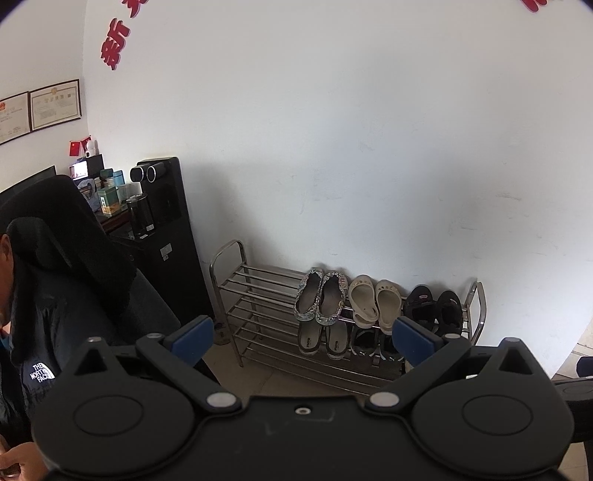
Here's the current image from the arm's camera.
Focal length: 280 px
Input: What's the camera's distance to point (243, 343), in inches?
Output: 55.5
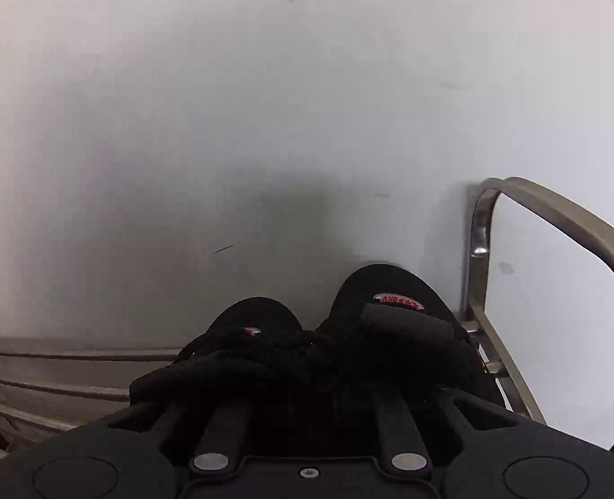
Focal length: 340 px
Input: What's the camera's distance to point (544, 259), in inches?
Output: 10.9
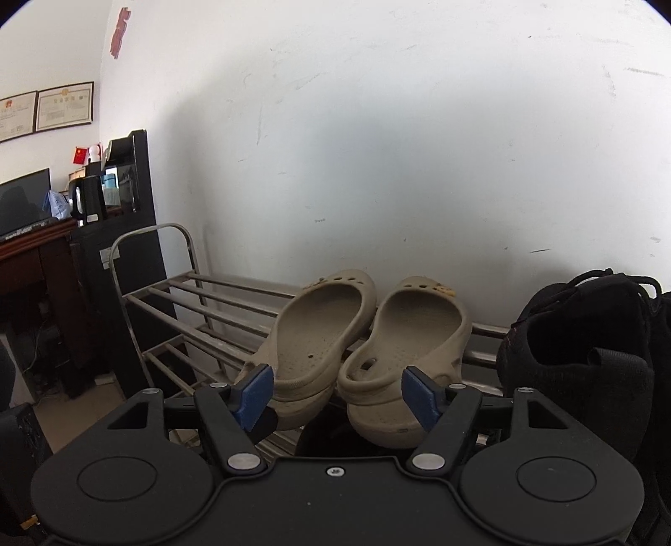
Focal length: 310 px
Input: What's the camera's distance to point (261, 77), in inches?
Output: 19.0
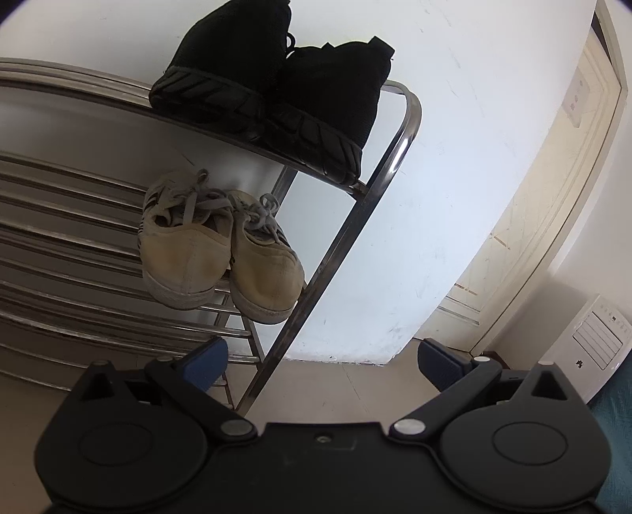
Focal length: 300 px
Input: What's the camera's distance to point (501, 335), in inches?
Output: 58.1
